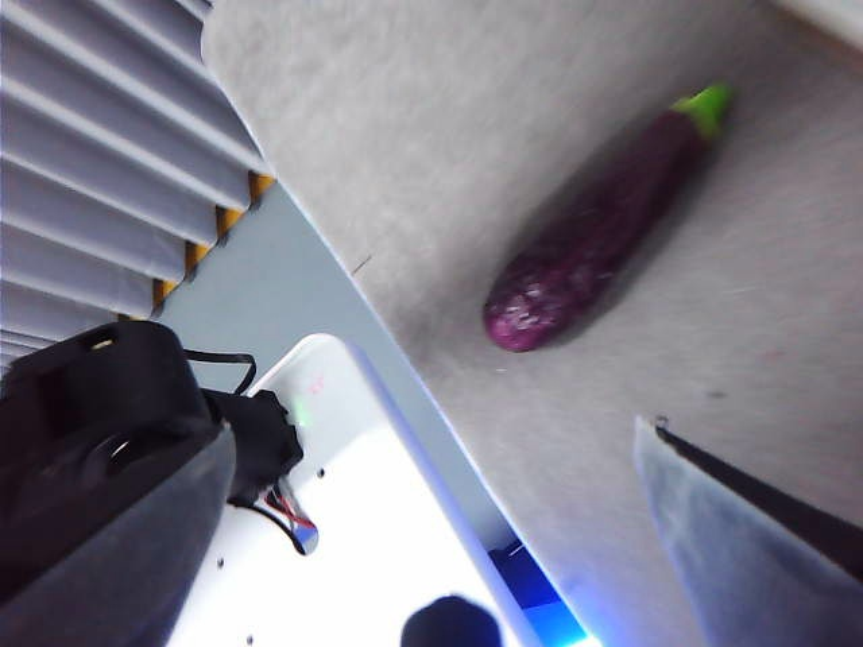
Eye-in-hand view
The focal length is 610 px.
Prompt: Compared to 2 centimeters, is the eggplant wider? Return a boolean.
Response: true

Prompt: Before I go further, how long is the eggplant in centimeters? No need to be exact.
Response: 16

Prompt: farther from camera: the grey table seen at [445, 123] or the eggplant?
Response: grey table

